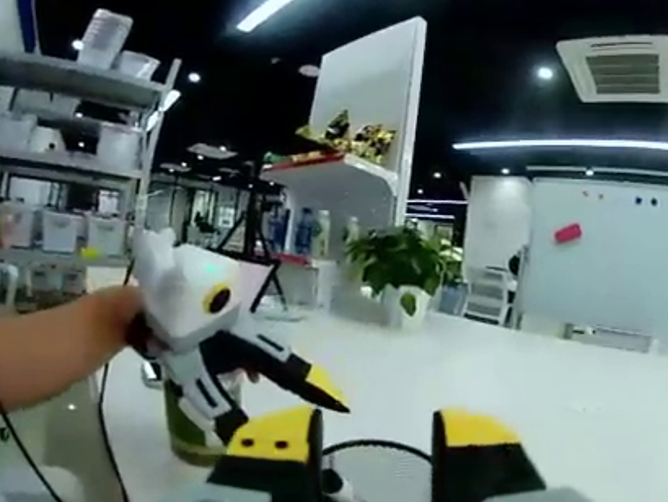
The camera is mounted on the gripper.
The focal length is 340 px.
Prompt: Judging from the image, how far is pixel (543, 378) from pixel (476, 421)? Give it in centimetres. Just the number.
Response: 68

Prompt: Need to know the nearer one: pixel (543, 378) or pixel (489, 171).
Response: pixel (543, 378)

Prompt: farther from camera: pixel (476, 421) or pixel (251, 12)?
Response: pixel (251, 12)

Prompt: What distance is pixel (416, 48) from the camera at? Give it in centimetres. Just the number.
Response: 133

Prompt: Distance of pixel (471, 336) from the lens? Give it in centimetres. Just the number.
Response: 97

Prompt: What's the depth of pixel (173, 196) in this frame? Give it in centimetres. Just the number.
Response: 548

